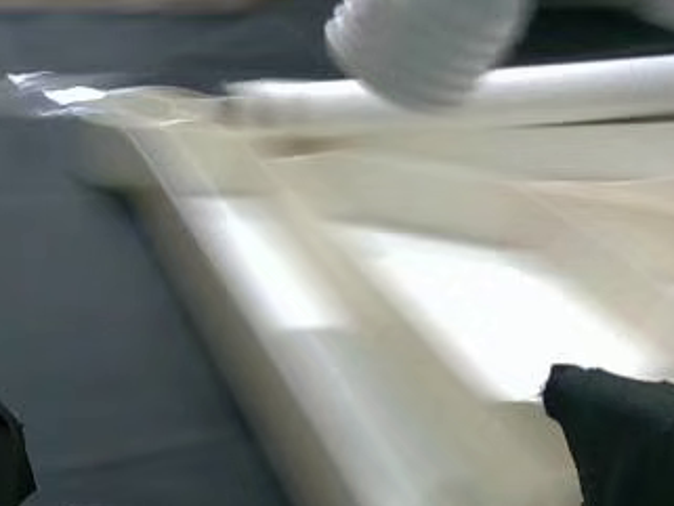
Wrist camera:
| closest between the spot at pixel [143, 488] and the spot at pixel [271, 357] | The spot at pixel [143, 488]. |
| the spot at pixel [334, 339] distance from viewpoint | 25.2 cm. |
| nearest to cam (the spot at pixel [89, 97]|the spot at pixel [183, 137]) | The spot at pixel [183, 137]. |
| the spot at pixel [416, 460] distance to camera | 20.7 cm. |
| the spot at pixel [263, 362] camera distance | 24.7 cm. |
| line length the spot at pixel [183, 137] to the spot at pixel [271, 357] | 15.6 cm. |
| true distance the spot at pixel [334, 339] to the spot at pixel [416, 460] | 5.5 cm. |
